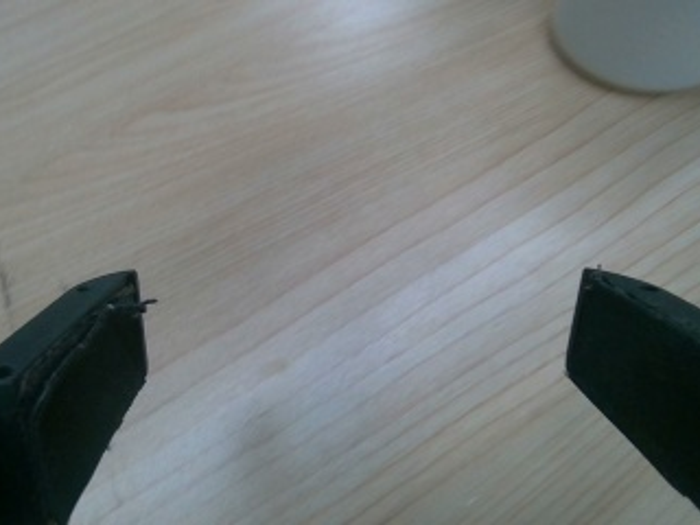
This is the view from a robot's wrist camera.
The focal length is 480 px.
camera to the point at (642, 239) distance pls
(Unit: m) I'd estimate 0.170 metres.
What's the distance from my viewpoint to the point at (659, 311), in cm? Its depth is about 7.7 centimetres.
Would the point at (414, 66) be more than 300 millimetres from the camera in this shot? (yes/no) No.
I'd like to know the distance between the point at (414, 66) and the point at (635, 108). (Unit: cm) They're about 8.7 centimetres apart.
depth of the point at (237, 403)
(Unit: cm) About 14.5 centimetres from the camera.
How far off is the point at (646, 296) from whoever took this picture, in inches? Around 3.2 inches.
